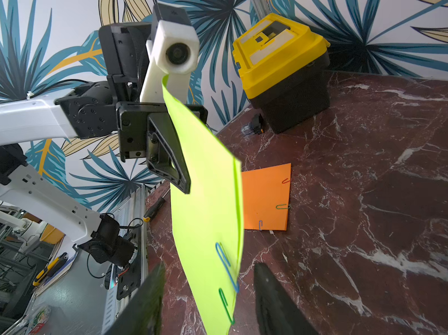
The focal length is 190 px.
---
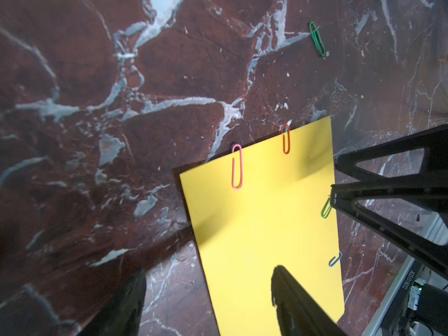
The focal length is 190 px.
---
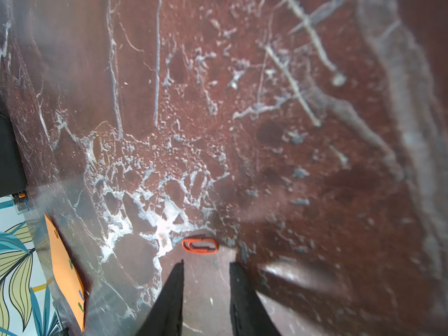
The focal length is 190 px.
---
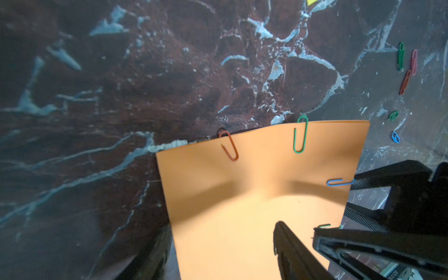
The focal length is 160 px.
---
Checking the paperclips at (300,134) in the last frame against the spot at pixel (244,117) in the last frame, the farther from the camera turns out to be the paperclips at (300,134) in the last frame.
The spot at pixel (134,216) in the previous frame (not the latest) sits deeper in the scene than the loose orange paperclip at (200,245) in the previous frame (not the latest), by 0.034 metres.
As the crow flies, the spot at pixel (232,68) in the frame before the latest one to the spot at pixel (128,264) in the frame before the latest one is 0.182 metres.
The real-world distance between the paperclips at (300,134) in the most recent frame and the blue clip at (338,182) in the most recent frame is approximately 0.061 metres.
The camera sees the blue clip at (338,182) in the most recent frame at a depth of 0.142 metres.
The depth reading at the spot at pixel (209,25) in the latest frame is 0.083 metres.
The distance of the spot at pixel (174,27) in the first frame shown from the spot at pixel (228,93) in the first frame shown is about 0.632 metres.
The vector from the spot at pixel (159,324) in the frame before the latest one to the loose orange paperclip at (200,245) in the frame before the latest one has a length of 0.051 metres.
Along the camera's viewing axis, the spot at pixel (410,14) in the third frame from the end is 0.266 metres out.
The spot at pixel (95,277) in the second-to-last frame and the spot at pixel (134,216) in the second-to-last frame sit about 0.174 metres from each other.
